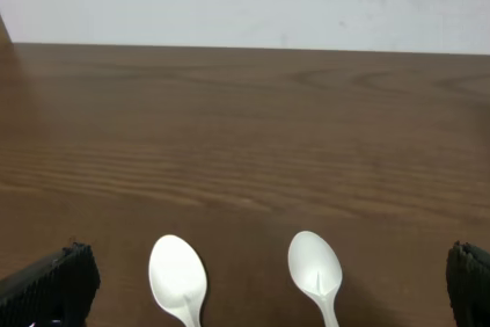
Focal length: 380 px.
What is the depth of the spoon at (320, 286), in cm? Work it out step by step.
True size ≈ 3.0 cm
Edge pixels: (307, 294), (342, 273)
Size in the image = √((342 - 307)² + (294 - 273)²) = 41 px
Distance = focal length × true size / size in the image = 380 × 3.0 / 41 = 27.8 cm
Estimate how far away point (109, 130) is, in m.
0.432
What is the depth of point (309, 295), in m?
0.257
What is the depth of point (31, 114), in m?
0.468
